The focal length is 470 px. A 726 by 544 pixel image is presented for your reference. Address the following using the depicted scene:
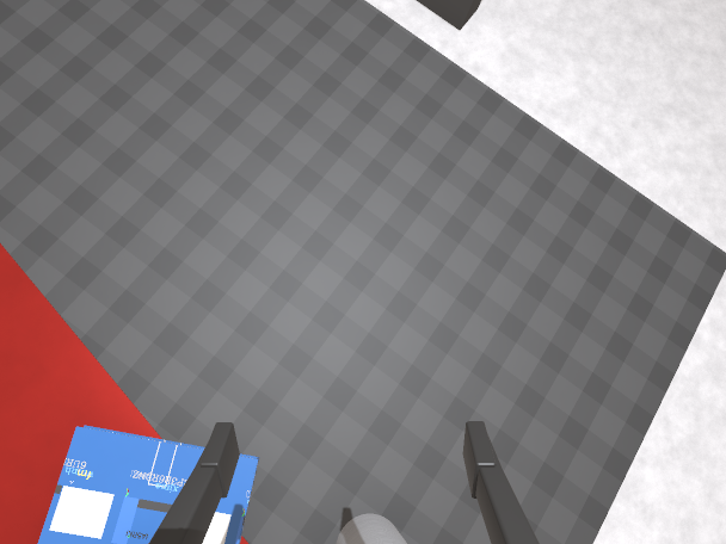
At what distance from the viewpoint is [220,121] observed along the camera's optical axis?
549mm

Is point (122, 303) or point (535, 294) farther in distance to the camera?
point (535, 294)

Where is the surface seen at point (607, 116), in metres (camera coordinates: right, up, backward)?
(0.889, 0.567, -1.741)

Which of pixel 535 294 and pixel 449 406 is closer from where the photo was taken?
pixel 449 406

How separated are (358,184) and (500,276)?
0.641ft

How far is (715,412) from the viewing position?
1510 mm

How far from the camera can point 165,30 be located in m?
0.57

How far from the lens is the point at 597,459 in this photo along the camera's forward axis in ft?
1.67

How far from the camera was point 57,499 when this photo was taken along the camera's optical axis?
0.42m

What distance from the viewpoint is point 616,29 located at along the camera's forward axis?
1.85 metres

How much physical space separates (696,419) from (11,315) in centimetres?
178.5

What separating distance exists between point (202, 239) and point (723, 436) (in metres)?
1.72

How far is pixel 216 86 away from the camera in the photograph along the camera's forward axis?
559 mm

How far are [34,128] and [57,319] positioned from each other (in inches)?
8.55

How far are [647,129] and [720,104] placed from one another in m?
0.35

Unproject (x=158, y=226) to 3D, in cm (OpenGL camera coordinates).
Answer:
(-22.0, 4.9, -50.8)

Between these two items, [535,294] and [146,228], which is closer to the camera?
[146,228]

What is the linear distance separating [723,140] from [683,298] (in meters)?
1.63

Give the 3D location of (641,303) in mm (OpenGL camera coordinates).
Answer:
(329, -37, -563)

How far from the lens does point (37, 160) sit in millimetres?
509

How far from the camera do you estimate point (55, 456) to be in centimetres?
44.0
